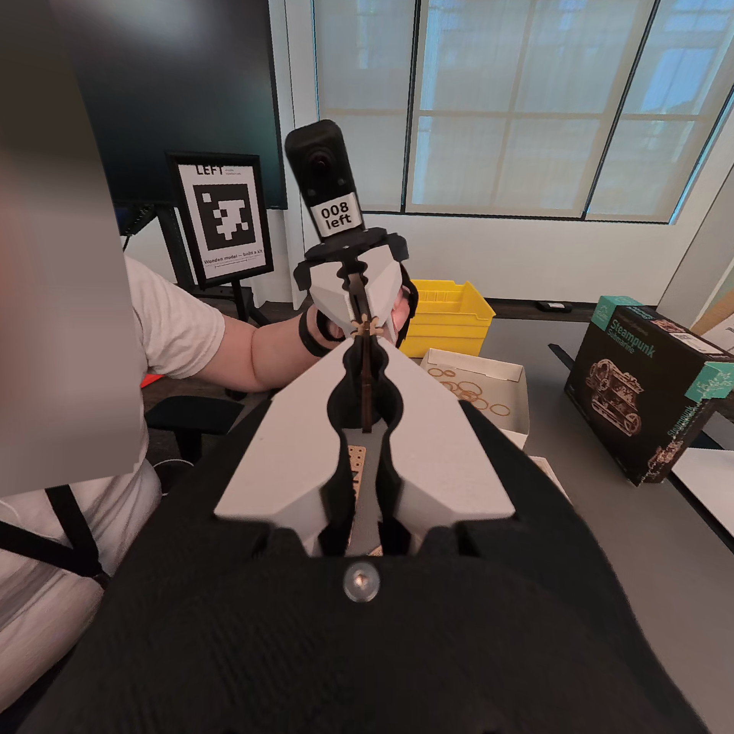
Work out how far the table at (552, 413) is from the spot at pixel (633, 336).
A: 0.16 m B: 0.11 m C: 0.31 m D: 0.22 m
A
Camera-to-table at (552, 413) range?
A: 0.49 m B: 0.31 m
A
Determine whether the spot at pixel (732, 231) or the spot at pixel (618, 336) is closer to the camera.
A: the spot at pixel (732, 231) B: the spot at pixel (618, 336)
B
